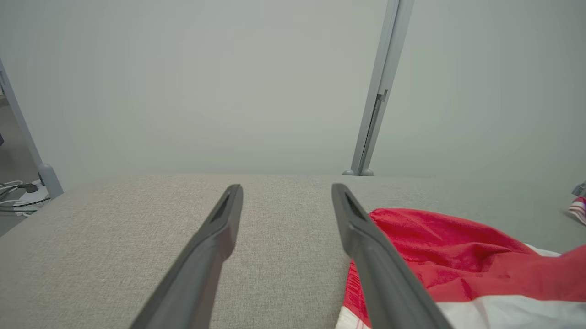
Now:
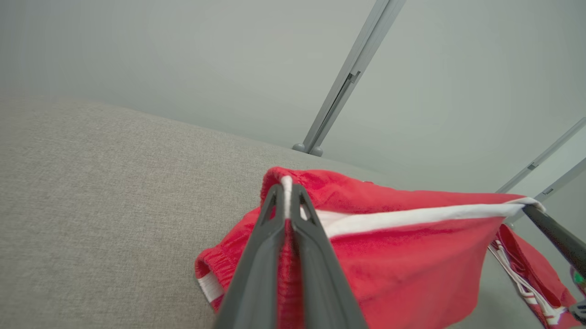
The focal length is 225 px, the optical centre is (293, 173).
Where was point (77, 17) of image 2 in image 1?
[155, 116]
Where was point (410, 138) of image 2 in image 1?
[464, 135]
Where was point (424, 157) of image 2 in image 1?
[488, 152]
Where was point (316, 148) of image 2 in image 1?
[365, 170]
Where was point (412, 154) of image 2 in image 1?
[472, 152]
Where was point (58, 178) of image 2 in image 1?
[167, 230]
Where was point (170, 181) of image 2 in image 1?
[244, 219]
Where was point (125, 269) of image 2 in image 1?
[224, 288]
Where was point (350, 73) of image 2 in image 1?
[378, 93]
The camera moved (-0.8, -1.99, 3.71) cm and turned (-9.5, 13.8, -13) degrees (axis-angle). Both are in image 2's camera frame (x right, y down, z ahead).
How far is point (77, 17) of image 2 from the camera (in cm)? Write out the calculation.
Same point in image 1: (155, 116)
Lens distortion: too large to triangulate
Depth by eye ≈ 43.5 cm
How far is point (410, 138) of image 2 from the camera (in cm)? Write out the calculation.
Same point in image 1: (464, 135)
Lens distortion: small
Corrected for the turn = (464, 135) rotated by (9.5, -13.8, 13) degrees = (401, 134)
Parallax in x = 401 - 410 = -9 px, too small to triangulate
Depth by eye ≈ 81.7 cm
